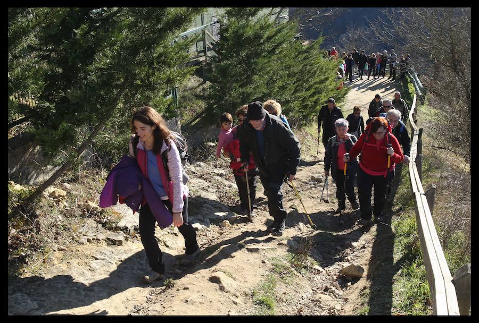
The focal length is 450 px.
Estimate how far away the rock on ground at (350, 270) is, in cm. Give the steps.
Opposite edges: (340, 269), (363, 272)
Actual span ≈ 30.6 cm
Span in pixels = sqrt((363 - 340)^2 + (272 - 269)^2) = 23 px
Depth = focal length * actual span / span in pixels = 450 * 30.6 / 23 = 598.7 cm
